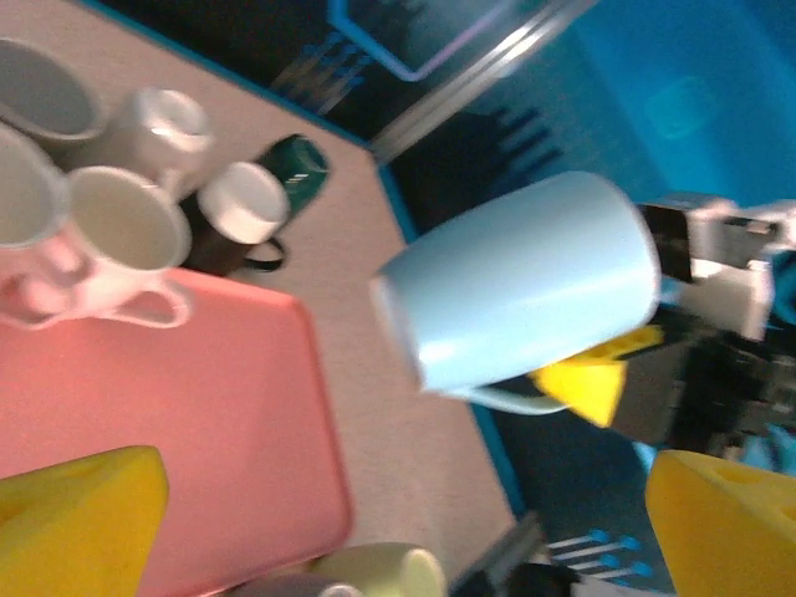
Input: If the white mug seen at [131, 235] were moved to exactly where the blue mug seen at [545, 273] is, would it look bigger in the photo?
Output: Yes
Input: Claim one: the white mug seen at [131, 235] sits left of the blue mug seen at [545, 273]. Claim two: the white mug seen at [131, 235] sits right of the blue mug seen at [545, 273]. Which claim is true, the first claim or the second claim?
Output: The first claim
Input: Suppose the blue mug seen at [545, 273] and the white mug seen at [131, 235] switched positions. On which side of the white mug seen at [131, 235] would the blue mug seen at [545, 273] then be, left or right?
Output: Left
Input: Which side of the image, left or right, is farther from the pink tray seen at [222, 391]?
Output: Right
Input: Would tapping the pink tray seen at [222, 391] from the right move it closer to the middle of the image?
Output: No
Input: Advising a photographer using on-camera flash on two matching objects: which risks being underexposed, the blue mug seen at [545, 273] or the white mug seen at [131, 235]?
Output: The white mug
